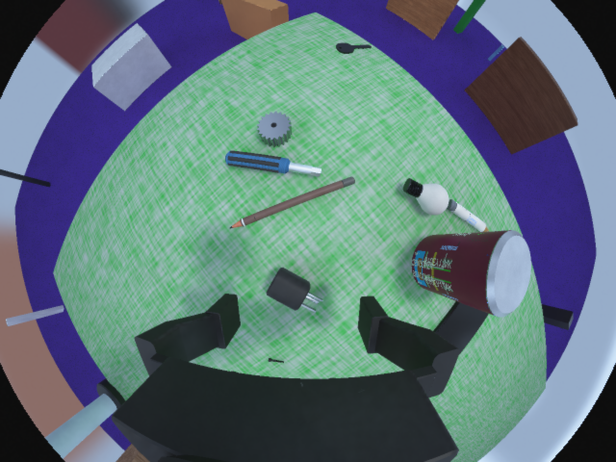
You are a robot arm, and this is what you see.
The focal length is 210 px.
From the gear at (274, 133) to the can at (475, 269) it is two hundred twenty millimetres.
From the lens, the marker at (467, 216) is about two hundred eight millimetres away.
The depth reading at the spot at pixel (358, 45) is two hundred twenty-eight millimetres.
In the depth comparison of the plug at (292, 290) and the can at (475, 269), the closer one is the can.
